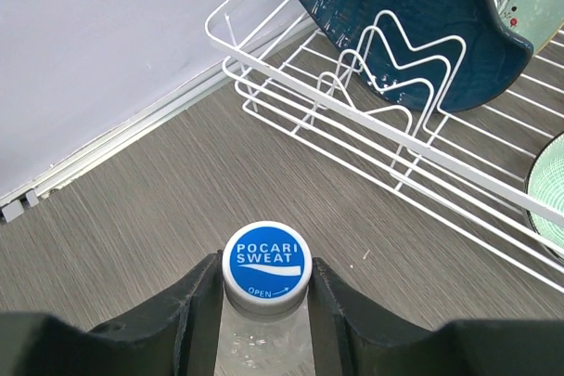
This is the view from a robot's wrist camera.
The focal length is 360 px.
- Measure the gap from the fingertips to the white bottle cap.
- 0.026 m.
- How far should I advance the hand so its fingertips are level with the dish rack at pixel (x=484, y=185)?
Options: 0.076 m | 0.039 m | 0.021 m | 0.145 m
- 0.076 m
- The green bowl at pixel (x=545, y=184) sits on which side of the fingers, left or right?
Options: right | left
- right
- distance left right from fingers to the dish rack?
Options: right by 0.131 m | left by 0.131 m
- right by 0.131 m
